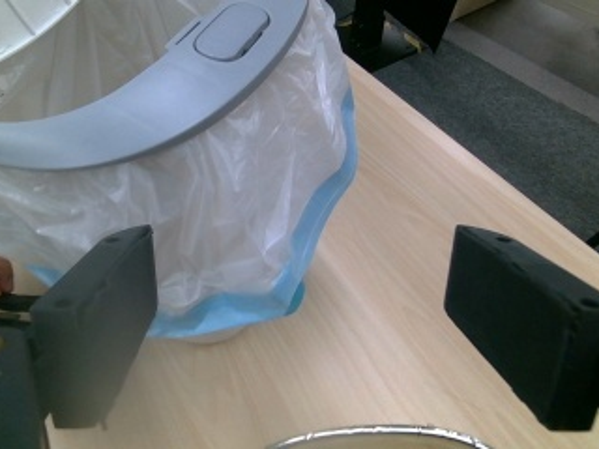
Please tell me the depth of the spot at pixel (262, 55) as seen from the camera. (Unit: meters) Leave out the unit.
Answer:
0.165
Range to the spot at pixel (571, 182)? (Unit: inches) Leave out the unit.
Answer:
50.5
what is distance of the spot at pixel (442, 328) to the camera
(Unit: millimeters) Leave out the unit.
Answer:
353
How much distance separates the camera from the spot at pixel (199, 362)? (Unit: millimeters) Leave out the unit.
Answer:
335
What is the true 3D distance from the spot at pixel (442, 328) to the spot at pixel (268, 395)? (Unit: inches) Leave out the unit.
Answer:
6.1
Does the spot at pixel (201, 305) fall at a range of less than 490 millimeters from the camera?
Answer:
yes
